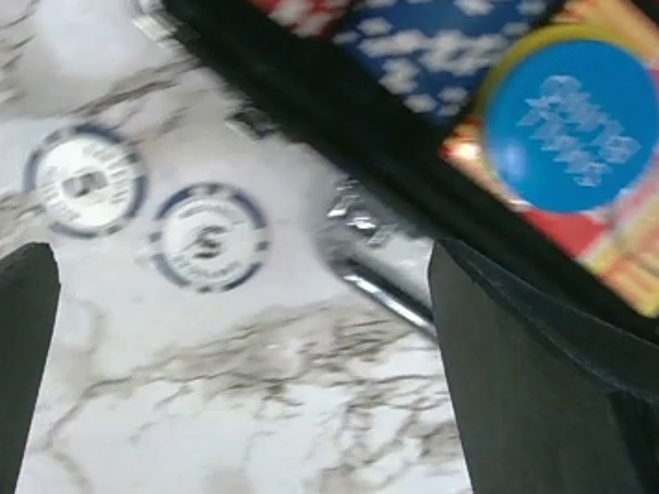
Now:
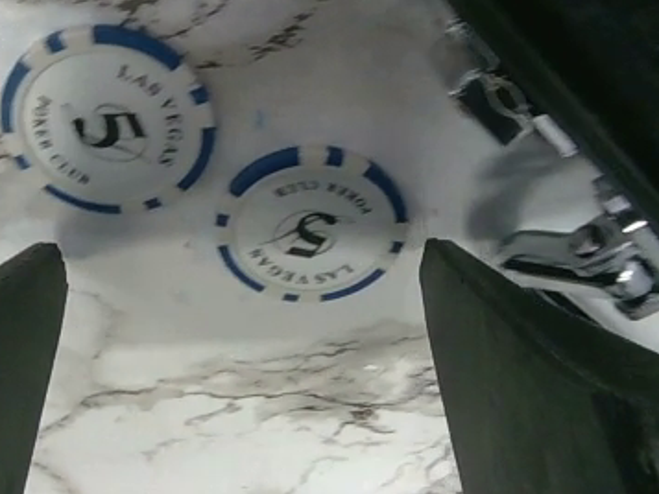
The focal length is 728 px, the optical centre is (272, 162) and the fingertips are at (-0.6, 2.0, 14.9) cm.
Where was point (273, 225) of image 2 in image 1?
[185, 237]
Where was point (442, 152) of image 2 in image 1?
[276, 181]
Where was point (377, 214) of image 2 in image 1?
[246, 224]
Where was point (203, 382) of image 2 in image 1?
[163, 368]
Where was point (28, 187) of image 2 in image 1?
[42, 226]
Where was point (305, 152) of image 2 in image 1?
[196, 188]
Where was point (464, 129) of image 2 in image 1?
[284, 165]
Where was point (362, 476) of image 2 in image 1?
[289, 449]
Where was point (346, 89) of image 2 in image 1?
[212, 147]
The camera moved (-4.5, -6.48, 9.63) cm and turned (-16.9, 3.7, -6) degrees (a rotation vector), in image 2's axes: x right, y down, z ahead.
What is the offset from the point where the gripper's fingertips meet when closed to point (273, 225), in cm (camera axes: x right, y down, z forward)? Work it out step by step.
In image 1: (185, 237)
Lens distortion: small
With the camera's turn undone = (185, 237) rotated by (16.9, -3.7, 6) degrees = (139, 8)
Shift in y = 8 − 225 = -217 px
Pixels from centre = 8 − 162 = -154 px
Depth = (focal length × move down − pixels from centre × move ahead) / shift = (728 × (-6.48) − (-154) × 9.63) / (-217) = (-4717.44 − (-1483.02)) / (-217) = -3234.42 / (-217) = 14.9 cm
Right of the camera = (x − centre x) × depth / focal length = (273 − 272) × 14.9 / 728 = 0.0 cm
Down from the camera = (y − centre y) × depth / focal length = (225 − 162) × 14.9 / 728 = 1.3 cm
Offset = (right, down, depth) − fingertips = (0.0, 1.3, 14.9) − (-0.6, 2.0, 14.9) = (0.6, -0.7, 0.0) cm
Between the fingers? maybe
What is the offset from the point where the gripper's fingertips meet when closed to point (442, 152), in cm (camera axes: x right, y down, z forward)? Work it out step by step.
In image 1: (276, 181)
Lens distortion: small
With the camera's turn undone = (276, 181) rotated by (16.9, -3.7, 6) degrees = (237, -41)
Shift in x = 237 − 442 = -205 px
Pixels from centre = 237 − 272 = -35 px
Depth = (focal length × move right − pixels from centre × move ahead) / shift = (728 × (-4.5) − (-35) × 9.63) / (-205) = (-3276 − (-337.05)) / (-205) = -2938.95 / (-205) = 14.3 cm
Right of the camera = (x − centre x) × depth / focal length = (442 − 272) × 14.3 / 728 = 3.3 cm
Down from the camera = (y − centre y) × depth / focal length = (152 − 162) × 14.3 / 728 = -0.2 cm
Offset = (right, down, depth) − fingertips = (3.3, -0.2, 14.3) − (-0.6, 2.0, 14.9) = (3.9, -2.2, -0.6) cm
Between the fingers? no
